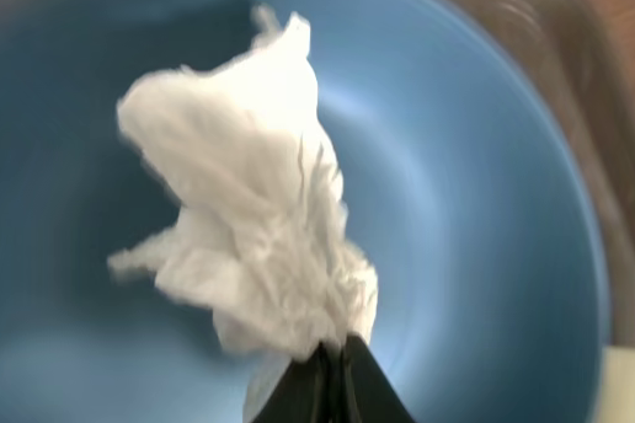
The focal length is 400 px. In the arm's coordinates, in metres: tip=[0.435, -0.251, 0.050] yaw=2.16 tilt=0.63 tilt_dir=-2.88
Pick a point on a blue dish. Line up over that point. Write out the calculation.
Blue dish: at (70, 354)
Where the gripper would land: (294, 325)
Offset right in the image ≈ -0.071 m
Offset up in the image ≈ -0.007 m
Image right, in the arm's axes = (cos(yaw), sin(yaw)) = (cos(2.16), sin(2.16)) = (-0.556, 0.831)
Image up, in the arm's axes = (-sin(yaw), cos(yaw)) = (-0.831, -0.556)
Move = offset right × image right + offset up × image up = -0.071 × (-0.556, 0.831) + (-0.007) × (-0.831, -0.556) = (0.045, -0.055) m
Goal = tip + move = (0.435, -0.251) + (0.045, -0.055) = (0.480, -0.306) m
Length of the move = √(0.045² + (-0.055)²) = 0.071 m
Lined up already (within 0.02 m)? 0.071 ≥ 0.02, so no
